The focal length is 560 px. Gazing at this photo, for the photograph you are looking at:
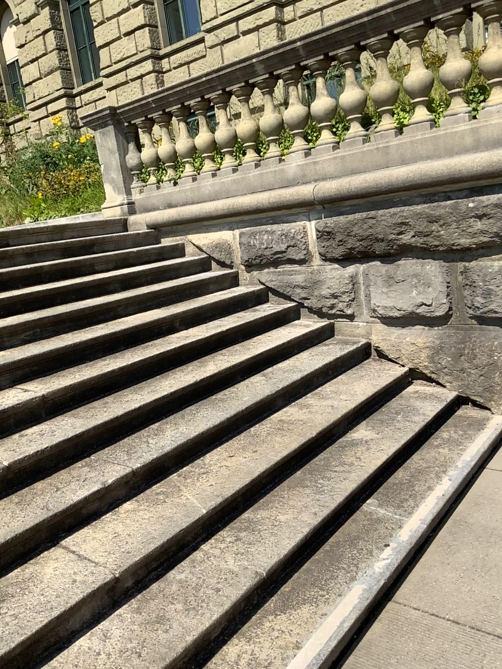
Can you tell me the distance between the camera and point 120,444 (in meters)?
2.73

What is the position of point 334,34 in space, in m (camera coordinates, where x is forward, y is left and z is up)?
(4.05, -0.62, 2.14)

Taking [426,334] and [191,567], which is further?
[426,334]

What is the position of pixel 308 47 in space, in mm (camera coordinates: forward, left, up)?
(4215, -445, 2122)

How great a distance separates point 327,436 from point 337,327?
52.2 inches

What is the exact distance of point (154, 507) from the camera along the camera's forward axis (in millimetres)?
2408

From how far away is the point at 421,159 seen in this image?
12.4 ft

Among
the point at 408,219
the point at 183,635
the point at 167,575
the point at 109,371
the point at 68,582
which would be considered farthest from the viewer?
the point at 408,219

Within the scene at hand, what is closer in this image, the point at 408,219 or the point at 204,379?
the point at 204,379

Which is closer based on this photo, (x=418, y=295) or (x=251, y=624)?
(x=251, y=624)

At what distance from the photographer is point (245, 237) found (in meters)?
4.66

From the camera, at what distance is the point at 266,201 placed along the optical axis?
4496 millimetres

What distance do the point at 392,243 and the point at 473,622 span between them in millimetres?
2531

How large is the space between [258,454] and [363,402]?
1011 mm

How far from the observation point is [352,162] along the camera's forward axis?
4.14 metres

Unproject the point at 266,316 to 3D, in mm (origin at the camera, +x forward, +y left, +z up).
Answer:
(4445, -135, 88)

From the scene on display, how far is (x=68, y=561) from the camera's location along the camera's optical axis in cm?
206

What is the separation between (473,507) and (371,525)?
2.15 feet

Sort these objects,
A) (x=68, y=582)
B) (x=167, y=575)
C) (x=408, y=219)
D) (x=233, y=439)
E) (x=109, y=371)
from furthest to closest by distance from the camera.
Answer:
(x=408, y=219) → (x=109, y=371) → (x=233, y=439) → (x=167, y=575) → (x=68, y=582)

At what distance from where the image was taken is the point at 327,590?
2160mm

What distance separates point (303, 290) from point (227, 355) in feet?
3.54

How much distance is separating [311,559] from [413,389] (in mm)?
1756

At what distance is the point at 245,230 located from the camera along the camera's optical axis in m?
4.62
